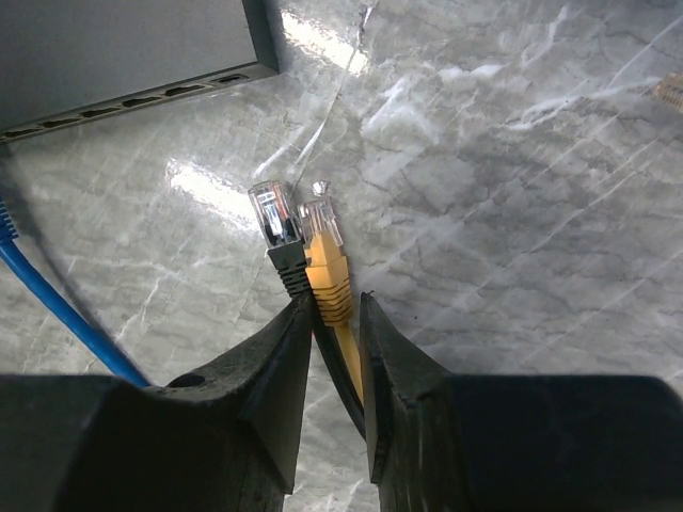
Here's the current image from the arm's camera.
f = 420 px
Input: Find the distance between the spot at pixel 517,125 and the spot at pixel 196,102.
(1) 6.3 inches
(2) 14.4 inches
(3) 9.5 inches
(4) 4.2 inches
Output: 4
Input: What's the depth to the spot at pixel 244,147?
(1) 0.9 inches
(2) 5.7 inches
(3) 1.7 inches
(4) 3.1 inches
Output: 2
Input: Find the depth of the spot at pixel 517,125.
(1) 2.4 inches
(2) 1.1 inches
(3) 5.3 inches
Output: 3
Input: Depth estimate for the spot at pixel 359,184, please.
(1) 5.7 inches
(2) 1.7 inches
(3) 2.6 inches
(4) 3.8 inches
Output: 1
Input: In this photo, does the spot at pixel 442,86 lie less than 3.1 inches from the point the shot was taken from?
(1) No
(2) Yes
Output: 1
Input: How far back from the lens is the spot at pixel 196,102?
(1) 10.5 inches
(2) 2.9 inches
(3) 5.6 inches
Output: 3
